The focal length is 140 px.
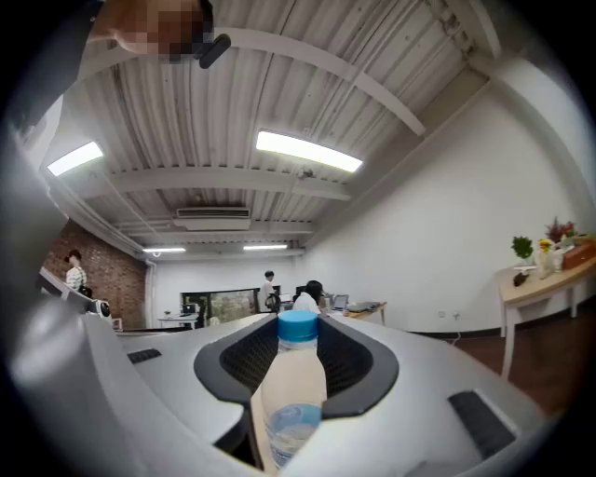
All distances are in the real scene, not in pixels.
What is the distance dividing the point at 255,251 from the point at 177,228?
103.70 inches

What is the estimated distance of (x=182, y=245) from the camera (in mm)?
4014

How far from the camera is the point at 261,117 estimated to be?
1341mm

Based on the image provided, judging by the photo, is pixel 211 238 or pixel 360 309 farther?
pixel 211 238

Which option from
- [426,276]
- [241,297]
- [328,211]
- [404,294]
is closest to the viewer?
[426,276]

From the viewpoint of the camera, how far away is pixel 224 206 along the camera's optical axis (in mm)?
2837

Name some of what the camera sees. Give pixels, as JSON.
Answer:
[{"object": "water bottle", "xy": [291, 400]}]

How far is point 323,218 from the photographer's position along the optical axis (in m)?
3.840

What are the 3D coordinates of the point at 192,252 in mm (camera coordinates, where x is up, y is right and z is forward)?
(-382, -3631, 4094)

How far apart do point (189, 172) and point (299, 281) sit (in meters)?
5.033

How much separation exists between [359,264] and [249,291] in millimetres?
4077

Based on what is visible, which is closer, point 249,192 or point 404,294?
point 404,294

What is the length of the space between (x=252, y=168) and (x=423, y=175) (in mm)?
2613

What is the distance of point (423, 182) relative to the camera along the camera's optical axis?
5.093 feet

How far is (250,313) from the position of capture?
477.4 centimetres

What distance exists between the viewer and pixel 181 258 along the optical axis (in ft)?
12.420

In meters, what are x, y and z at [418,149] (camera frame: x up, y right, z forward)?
(1.372, 1.770, 1.496)

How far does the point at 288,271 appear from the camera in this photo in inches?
223.87
